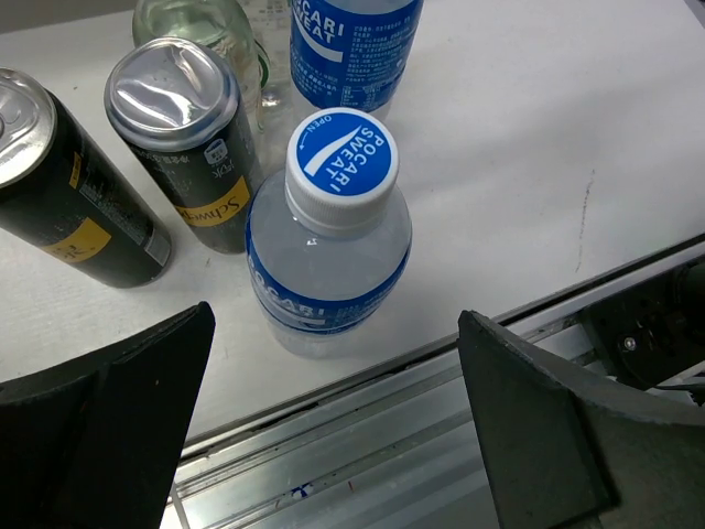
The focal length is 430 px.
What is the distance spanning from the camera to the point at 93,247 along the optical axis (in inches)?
8.61

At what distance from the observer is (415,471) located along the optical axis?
281 millimetres

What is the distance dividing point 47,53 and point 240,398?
31.1cm

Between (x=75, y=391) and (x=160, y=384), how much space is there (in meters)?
0.033

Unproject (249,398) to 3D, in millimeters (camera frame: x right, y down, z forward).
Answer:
(-67, 86, 282)

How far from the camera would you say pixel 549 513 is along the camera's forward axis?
81 mm

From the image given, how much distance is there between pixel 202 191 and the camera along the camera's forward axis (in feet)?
0.691

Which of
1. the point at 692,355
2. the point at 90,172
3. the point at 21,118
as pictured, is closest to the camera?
the point at 21,118

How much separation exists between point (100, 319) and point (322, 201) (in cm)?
24.4

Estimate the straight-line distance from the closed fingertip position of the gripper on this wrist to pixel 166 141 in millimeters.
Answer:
100

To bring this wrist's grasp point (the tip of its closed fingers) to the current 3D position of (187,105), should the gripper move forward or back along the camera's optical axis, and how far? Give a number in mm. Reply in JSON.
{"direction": "forward", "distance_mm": 26}

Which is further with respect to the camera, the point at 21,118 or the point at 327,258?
the point at 21,118

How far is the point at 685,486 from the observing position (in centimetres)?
5.2

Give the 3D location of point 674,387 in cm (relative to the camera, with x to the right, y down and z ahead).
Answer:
(23.5, 8.7, 30.9)

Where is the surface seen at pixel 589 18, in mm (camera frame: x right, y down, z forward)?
(239, -249, 426)

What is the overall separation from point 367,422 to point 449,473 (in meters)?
0.064

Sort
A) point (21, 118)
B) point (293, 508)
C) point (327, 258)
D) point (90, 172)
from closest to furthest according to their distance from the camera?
point (327, 258) < point (21, 118) < point (90, 172) < point (293, 508)

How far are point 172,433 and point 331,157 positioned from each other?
8.7 cm

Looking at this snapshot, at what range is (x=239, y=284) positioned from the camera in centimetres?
30.4

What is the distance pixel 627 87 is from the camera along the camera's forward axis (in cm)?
40.5

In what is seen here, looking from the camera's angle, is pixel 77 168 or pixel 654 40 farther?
pixel 654 40

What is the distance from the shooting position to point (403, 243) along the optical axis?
0.151 m

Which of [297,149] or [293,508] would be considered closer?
[297,149]

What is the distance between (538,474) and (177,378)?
0.094 meters

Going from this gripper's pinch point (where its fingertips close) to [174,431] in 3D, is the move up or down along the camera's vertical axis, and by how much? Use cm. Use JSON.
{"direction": "down", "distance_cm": 2.9}

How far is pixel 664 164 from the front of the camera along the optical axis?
384mm

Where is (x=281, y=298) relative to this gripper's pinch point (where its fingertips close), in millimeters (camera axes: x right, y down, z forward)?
(-19, -7, 4)
